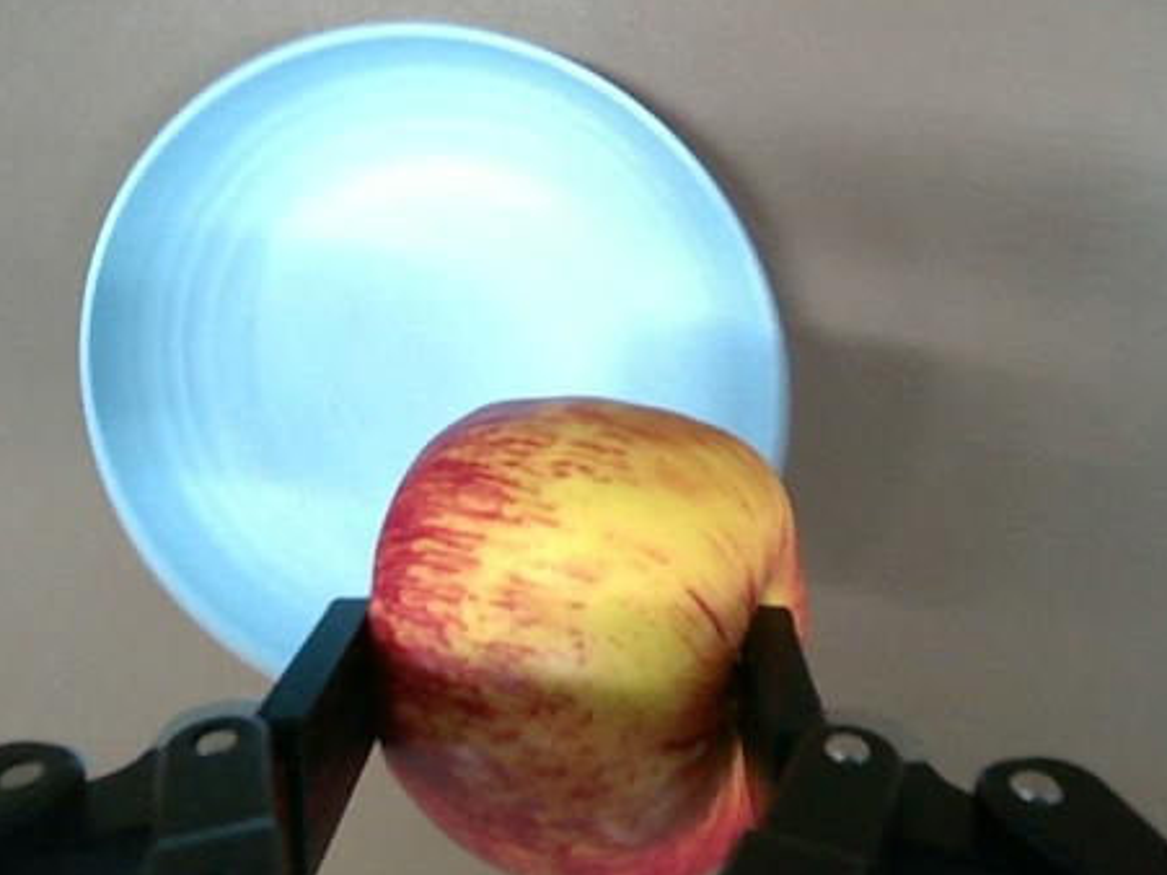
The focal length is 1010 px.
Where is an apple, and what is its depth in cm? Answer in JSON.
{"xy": [580, 552], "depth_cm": 13.6}
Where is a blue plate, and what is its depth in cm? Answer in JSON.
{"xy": [397, 229], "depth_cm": 28.7}
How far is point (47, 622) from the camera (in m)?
0.330
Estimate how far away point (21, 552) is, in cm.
32.6
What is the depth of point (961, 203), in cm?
28.0
